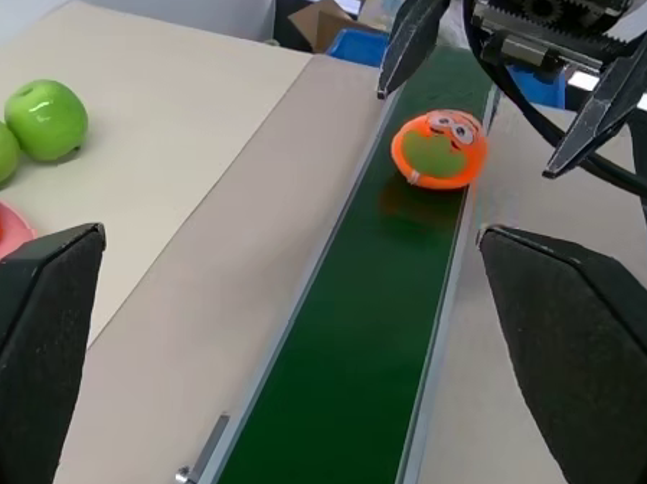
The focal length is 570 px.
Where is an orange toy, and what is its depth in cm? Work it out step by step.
Location: (438, 149)
Edge pixels: (391, 149), (486, 149)
Apparent span = 486 - 391 = 95 px
Physical span: about 6.6 cm
Distance from the camera = focal length * physical span / apparent span = 570 * 6.6 / 95 = 39.6 cm
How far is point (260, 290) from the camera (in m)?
0.428
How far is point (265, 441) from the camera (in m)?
0.275
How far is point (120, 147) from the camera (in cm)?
56.3
